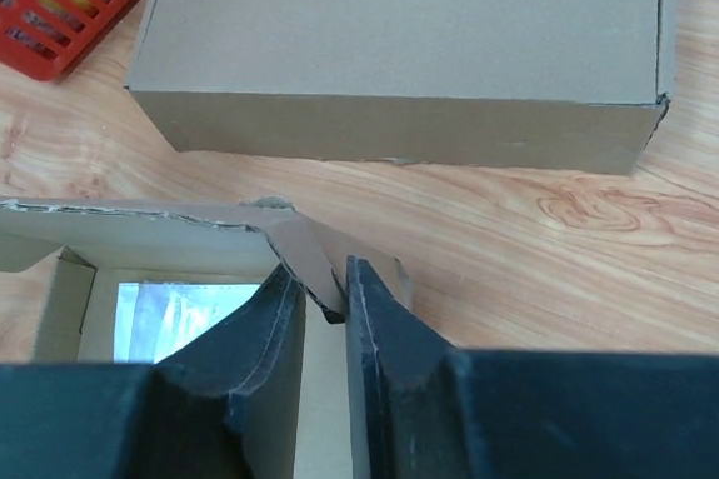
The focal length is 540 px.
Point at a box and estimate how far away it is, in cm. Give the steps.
Position in the image: (360, 36)
Opposite edges: (142, 23), (675, 44)
Apparent span = √((675 - 142)² + (44 - 23)²) = 533 px
True span ≈ 26.0 cm
Depth = focal length × true span / apparent span = 540 × 26.0 / 533 = 26.3 cm
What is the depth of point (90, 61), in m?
0.39
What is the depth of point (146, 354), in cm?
30.2
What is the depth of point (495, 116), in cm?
23.8
